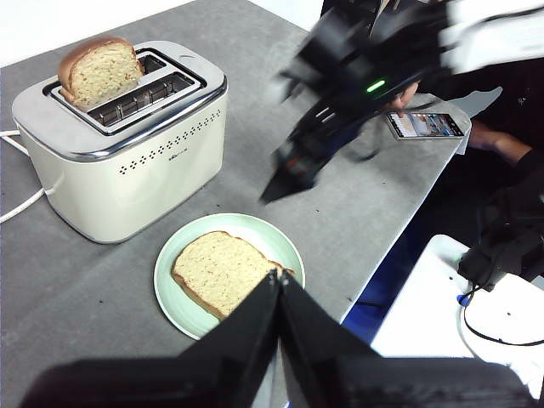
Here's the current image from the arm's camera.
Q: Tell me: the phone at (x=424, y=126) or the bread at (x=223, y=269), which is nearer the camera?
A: I'd say the bread.
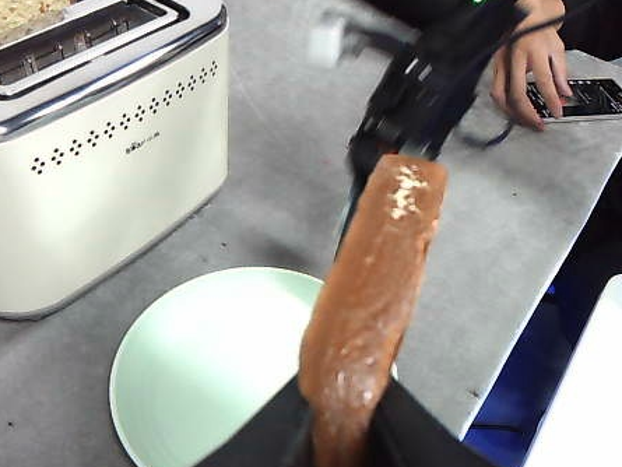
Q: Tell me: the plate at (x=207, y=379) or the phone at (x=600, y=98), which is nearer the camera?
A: I'd say the plate.
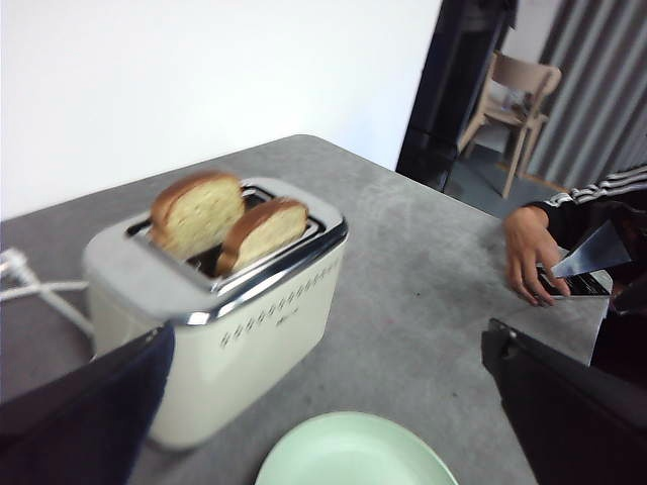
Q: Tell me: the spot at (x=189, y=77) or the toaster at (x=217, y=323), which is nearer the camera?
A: I'd say the toaster at (x=217, y=323).
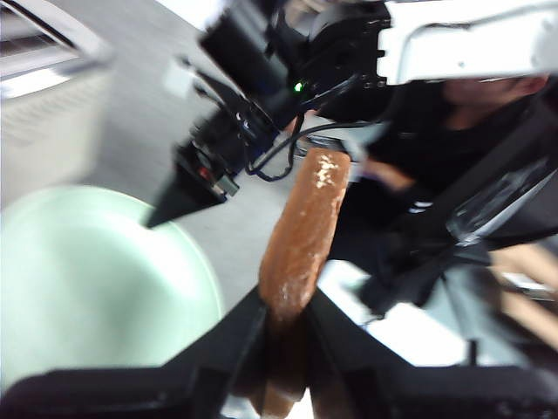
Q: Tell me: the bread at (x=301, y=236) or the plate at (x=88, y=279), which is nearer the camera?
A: I'd say the bread.
